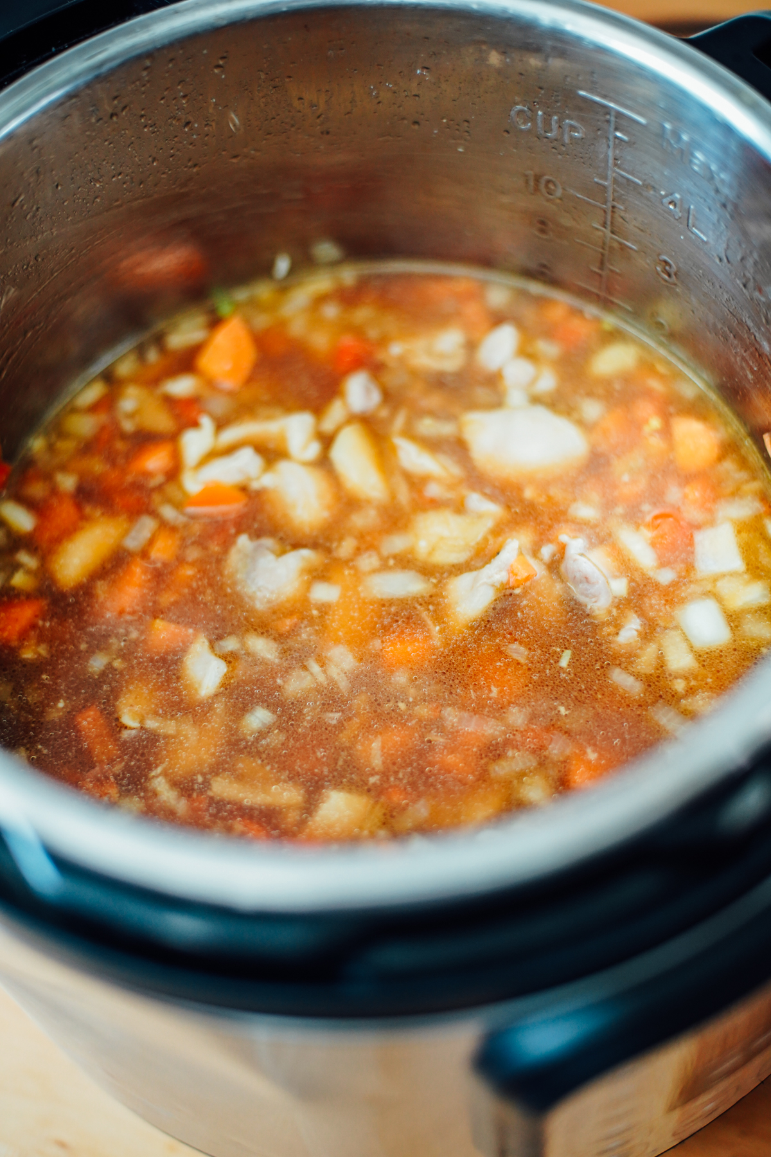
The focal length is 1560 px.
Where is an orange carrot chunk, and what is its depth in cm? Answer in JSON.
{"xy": [228, 354], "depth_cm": 42.7}
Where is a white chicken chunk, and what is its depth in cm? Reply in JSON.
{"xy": [523, 442], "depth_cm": 39.8}
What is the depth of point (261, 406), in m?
0.415
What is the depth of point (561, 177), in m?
0.397
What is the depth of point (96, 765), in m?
0.355
